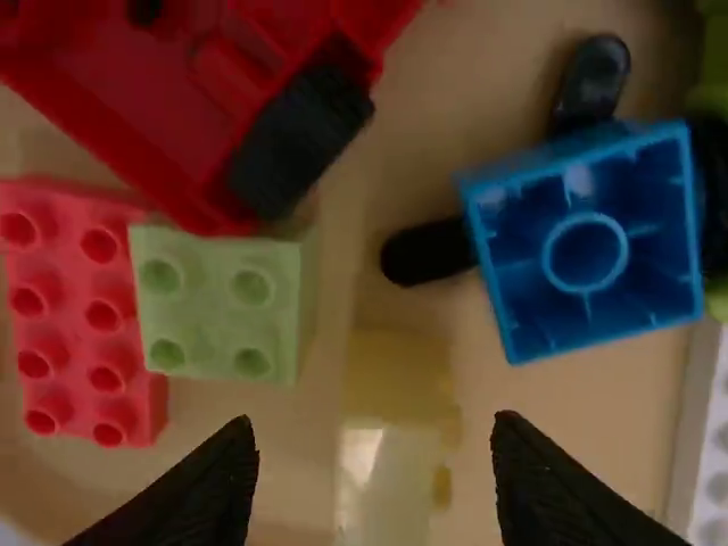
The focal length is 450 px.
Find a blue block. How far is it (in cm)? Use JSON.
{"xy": [666, 245], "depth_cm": 7.2}
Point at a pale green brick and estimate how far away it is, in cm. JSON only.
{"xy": [217, 302], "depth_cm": 8.7}
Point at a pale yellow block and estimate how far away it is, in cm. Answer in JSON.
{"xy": [399, 382], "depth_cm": 9.1}
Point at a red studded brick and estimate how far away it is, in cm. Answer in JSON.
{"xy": [85, 308], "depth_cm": 9.8}
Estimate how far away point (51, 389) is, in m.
0.109
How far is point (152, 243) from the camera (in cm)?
8.3
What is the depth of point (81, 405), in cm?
11.0
